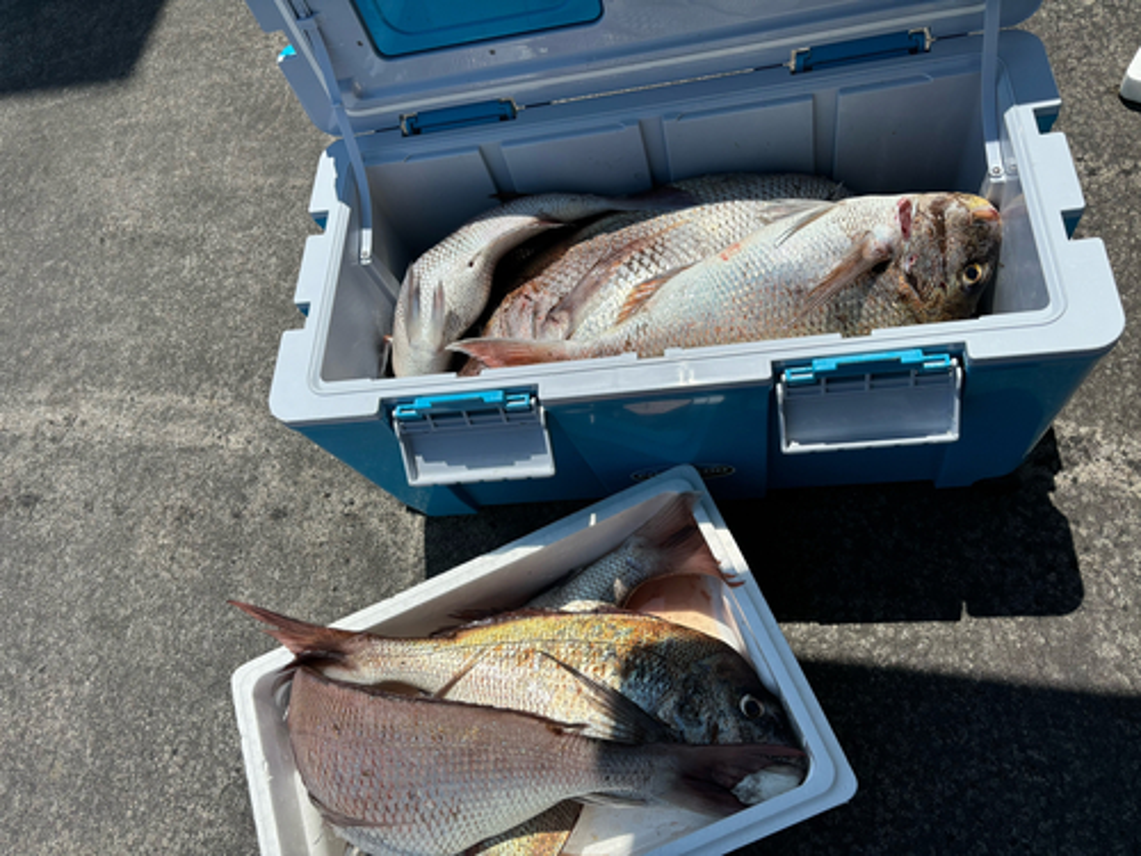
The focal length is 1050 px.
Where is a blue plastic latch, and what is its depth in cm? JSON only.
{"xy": [868, 366], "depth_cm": 90.5}
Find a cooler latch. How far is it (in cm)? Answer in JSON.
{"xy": [870, 400], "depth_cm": 94.5}
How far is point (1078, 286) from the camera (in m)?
0.887
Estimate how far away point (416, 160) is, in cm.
120.6
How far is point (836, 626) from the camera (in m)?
1.184
